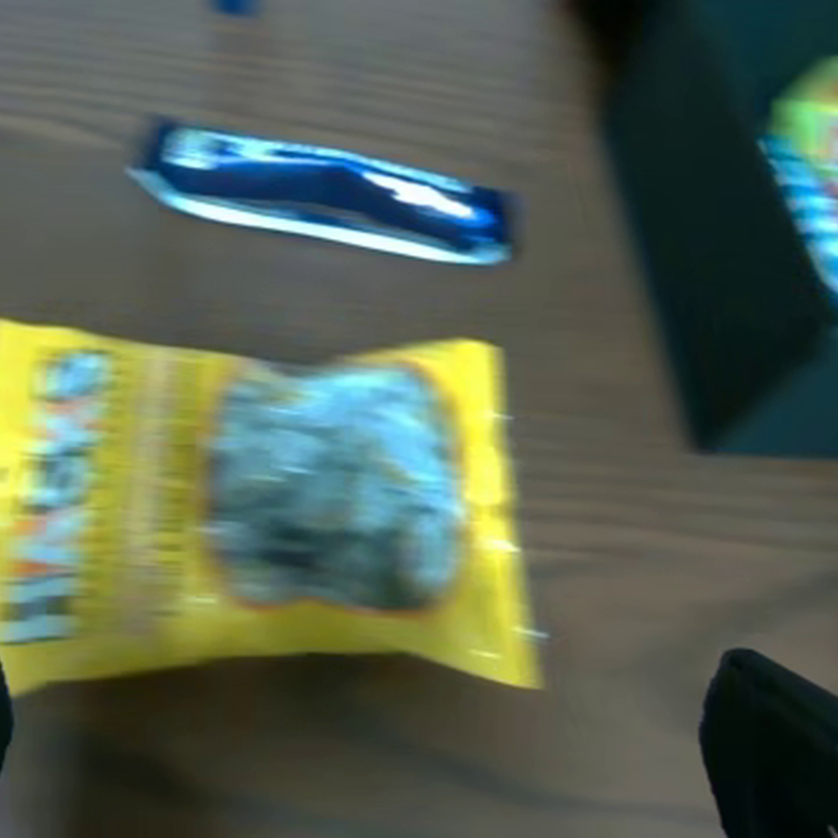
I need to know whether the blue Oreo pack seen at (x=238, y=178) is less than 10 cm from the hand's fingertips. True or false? false
